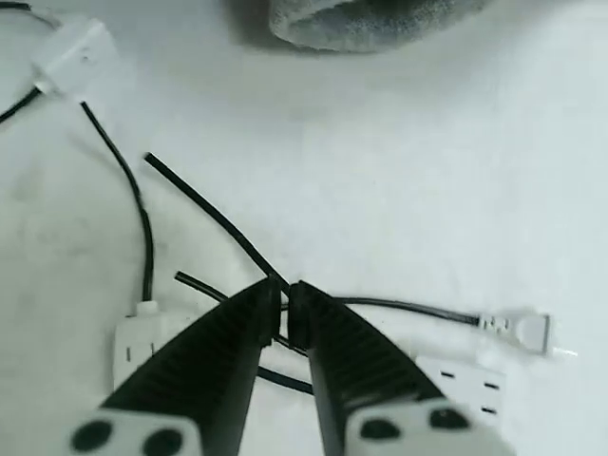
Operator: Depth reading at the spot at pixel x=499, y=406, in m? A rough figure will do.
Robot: 0.22
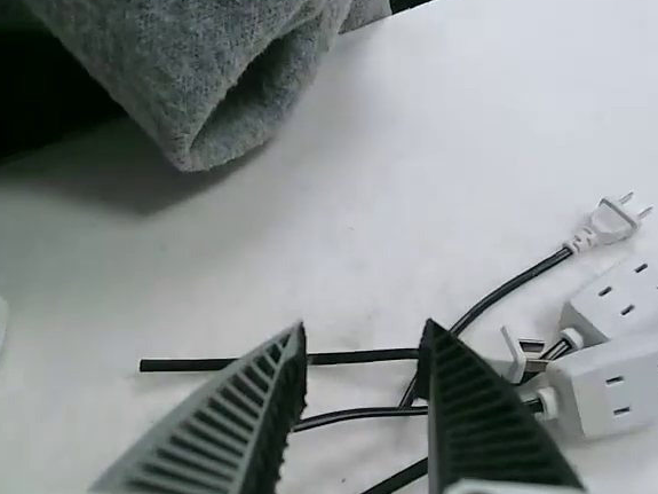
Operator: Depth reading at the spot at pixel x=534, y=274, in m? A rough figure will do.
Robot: 0.23
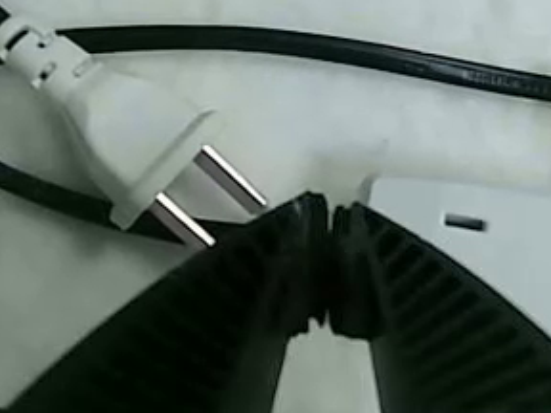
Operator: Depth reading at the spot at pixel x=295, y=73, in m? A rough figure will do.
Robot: 0.17
